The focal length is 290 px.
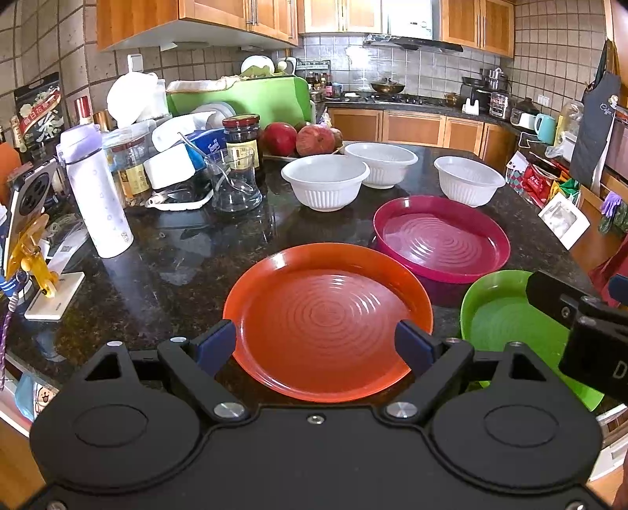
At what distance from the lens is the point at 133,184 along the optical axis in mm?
438

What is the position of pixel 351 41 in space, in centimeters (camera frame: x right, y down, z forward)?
(35.7, -218.2, 237.0)

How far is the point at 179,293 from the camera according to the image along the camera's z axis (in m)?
0.298

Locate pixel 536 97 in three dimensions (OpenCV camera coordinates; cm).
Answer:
(195.9, -141.6, 174.7)

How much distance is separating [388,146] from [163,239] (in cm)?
41.8

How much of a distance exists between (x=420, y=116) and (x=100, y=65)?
2.430 m

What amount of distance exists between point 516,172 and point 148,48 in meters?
2.706

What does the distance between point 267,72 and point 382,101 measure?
1.180 m

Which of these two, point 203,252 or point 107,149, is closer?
point 203,252

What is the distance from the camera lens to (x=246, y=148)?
18.01 inches

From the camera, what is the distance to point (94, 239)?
0.336 metres

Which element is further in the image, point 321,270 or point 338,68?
point 338,68

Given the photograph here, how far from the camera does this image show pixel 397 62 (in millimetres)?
2463

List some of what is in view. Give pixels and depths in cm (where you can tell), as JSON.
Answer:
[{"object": "dark granite counter", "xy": [188, 270], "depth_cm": 32.8}, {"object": "orange plate", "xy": [326, 313], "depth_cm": 26.1}, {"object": "magenta plate", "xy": [440, 239], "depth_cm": 36.1}, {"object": "green plate", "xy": [506, 321], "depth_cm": 24.3}, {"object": "glass pitcher", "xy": [235, 185]}, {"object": "lilac bottle", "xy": [97, 197], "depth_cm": 30.7}]

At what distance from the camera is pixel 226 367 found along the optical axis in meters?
0.218

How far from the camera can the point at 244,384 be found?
20.9cm

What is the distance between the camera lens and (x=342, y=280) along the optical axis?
29.3 centimetres

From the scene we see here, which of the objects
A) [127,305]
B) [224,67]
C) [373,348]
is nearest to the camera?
[373,348]
